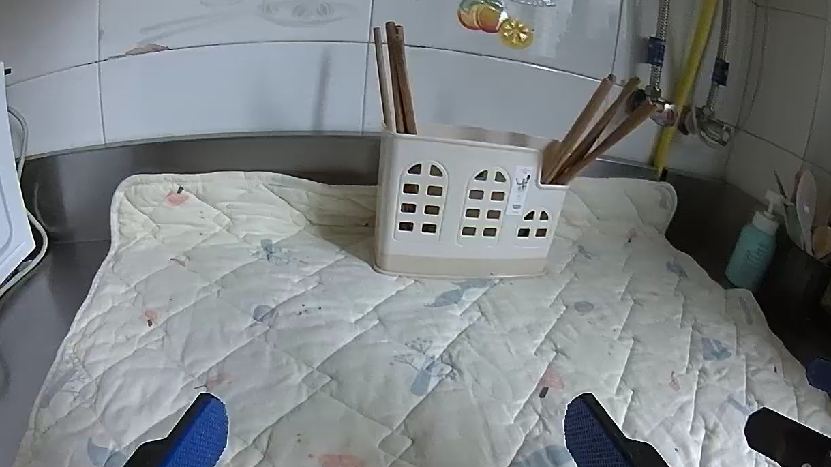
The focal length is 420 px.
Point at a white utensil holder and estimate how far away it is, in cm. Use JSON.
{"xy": [465, 205], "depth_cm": 39.0}
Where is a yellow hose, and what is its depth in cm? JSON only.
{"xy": [689, 79], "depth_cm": 45.6}
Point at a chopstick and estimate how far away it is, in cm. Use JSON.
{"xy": [556, 153], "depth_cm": 36.1}
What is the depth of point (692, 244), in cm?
60.7
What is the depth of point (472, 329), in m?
0.357
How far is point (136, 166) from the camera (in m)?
0.425
